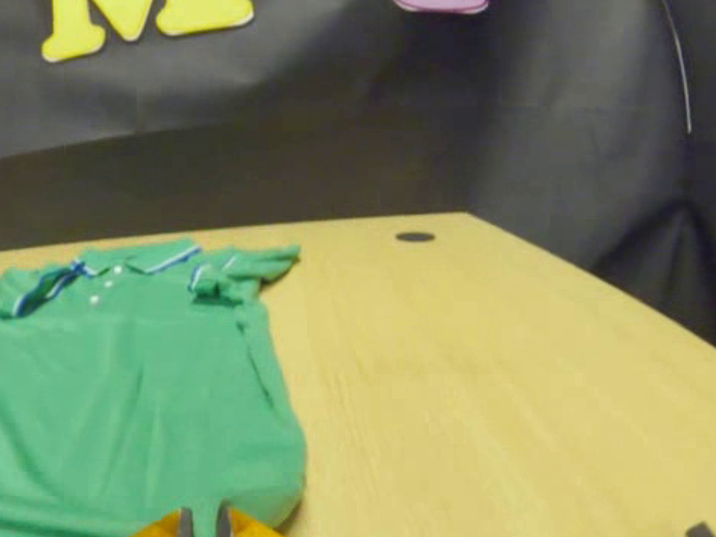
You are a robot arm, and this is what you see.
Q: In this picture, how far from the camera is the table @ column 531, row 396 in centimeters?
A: 30 cm.
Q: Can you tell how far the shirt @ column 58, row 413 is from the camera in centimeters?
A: 26 cm.
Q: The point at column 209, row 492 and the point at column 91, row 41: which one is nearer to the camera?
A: The point at column 209, row 492.
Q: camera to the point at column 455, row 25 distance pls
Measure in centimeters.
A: 66 cm.
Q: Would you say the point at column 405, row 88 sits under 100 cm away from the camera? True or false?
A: True.
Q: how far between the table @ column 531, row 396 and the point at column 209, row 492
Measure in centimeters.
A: 21 cm.
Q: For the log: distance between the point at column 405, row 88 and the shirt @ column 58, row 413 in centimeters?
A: 66 cm.
